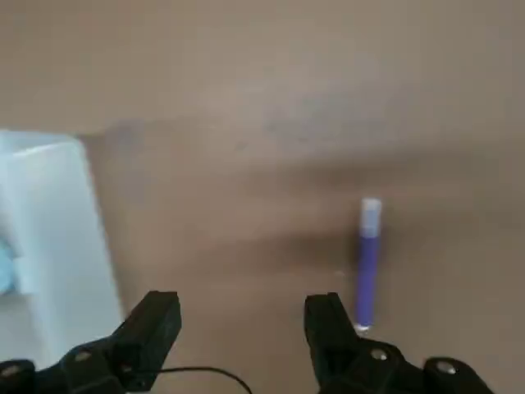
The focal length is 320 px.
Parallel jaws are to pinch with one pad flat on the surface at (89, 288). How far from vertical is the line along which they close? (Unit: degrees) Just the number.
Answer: 0
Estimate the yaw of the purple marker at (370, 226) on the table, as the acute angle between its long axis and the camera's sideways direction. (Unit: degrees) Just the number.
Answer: 89
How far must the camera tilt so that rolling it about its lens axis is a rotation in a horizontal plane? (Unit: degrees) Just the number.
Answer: 15
